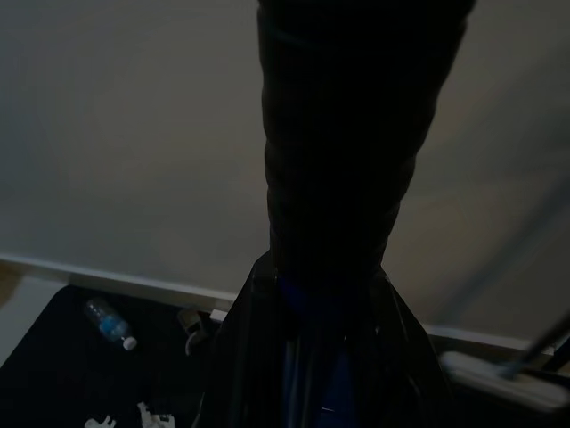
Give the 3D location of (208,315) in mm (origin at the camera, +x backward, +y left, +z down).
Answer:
(-917, 197, 261)

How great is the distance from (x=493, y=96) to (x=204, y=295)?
28.63 inches

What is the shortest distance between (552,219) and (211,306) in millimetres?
720

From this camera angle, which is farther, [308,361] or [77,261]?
[77,261]

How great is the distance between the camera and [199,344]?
87.4cm

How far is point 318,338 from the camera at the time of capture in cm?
7.9

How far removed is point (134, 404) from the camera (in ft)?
2.636

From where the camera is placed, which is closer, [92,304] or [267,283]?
[267,283]

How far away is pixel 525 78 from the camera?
1.085 ft

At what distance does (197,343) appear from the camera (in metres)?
0.869

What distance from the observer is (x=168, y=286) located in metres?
0.896

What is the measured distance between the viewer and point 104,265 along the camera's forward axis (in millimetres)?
913

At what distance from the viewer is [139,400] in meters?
0.807

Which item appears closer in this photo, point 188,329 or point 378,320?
point 378,320

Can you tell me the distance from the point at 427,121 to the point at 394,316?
0.129ft

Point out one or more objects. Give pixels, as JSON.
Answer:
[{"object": "small water bottle", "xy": [111, 324]}]

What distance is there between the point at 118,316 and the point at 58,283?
0.315m

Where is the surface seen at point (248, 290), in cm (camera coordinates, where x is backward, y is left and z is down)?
(-7.8, 0.8, 1.7)
